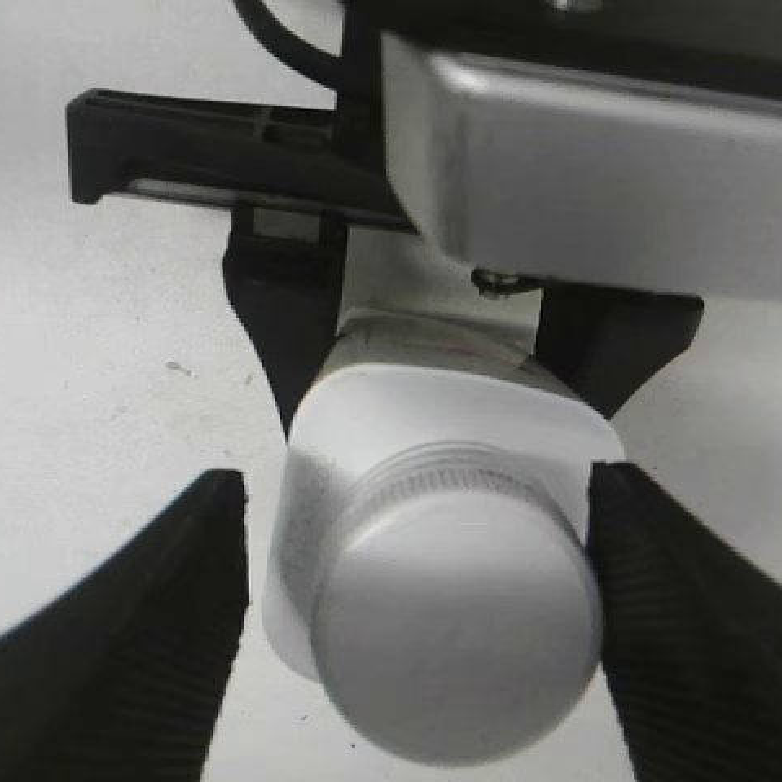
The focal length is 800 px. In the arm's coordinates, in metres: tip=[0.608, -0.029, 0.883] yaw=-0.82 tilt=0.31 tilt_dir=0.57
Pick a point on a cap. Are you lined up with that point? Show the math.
Cap: pixel (455, 626)
Where the gripper would land: (418, 528)
Error right in the image ≈ 0.003 m
Error up in the image ≈ -0.004 m
Image right, in the arm's axes = (cos(yaw), sin(yaw)) = (cos(-0.82), sin(-0.82)) = (0.682, -0.731)
Image up, in the arm's axes = (-sin(yaw), cos(yaw)) = (0.731, 0.682)
Move = error right × image right + error up × image up = 0.003 × (0.682, -0.731) + (-0.004) × (0.731, 0.682) = (-0.001, -0.005) m
Target = tip + move = (0.608, -0.029) + (-0.001, -0.005) = (0.607, -0.034) m
Distance to move = √((-0.001)² + (-0.005)²) = 0.005 m
Lined up (within 0.02 m)? 0.005 < 0.02, so yes
